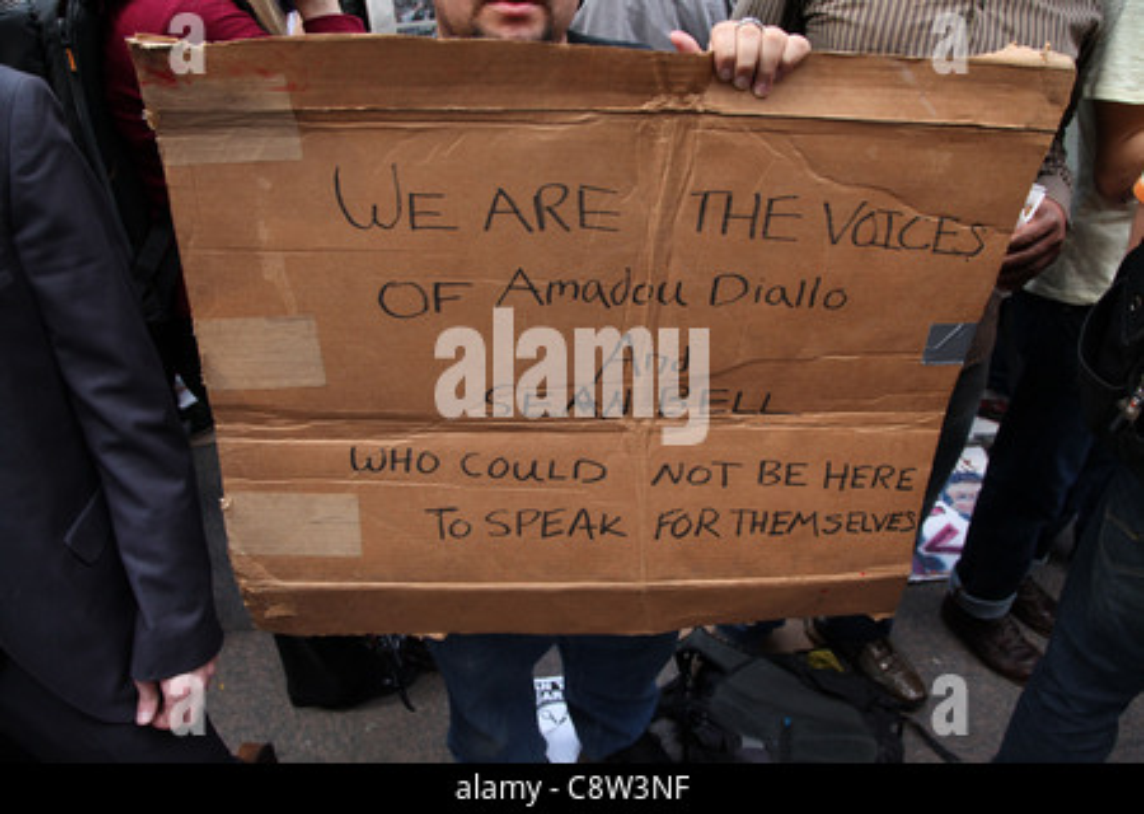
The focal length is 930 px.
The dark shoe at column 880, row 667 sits 1786mm from the camera.
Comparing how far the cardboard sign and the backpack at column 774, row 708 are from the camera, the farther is the backpack.
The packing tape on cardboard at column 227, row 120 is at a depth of 840mm.
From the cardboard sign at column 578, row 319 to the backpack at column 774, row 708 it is 982mm.
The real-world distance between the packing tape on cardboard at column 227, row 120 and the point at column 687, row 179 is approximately 424mm.
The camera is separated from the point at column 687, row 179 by 877mm.
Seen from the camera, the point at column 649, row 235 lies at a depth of 895mm.
